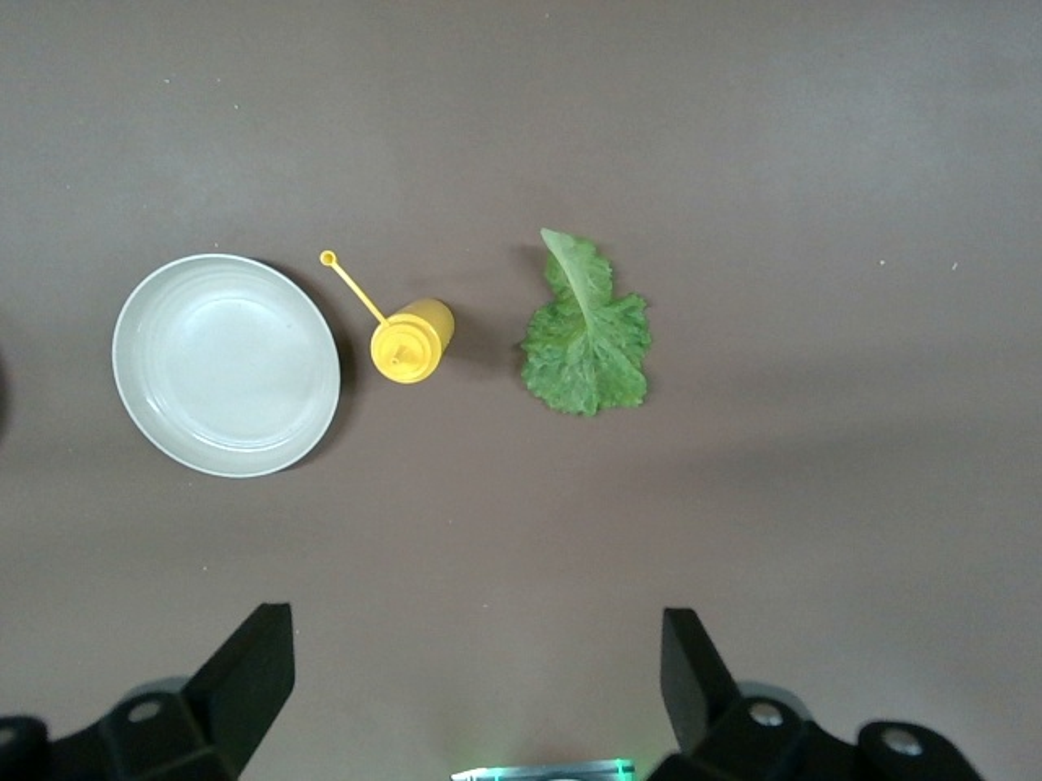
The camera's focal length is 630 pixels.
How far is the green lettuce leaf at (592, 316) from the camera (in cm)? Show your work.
Real span ~ 14.0 cm
Opposite edges: (576, 413), (603, 256)
Apparent span = sqrt((603 - 576)**2 + (413 - 256)**2) = 159 px
Distance from the camera = focal length * real span / apparent span = 630 * 14.0 / 159 = 55.5 cm
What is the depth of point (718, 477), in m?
0.594
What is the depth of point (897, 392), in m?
0.575
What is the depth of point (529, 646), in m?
0.636
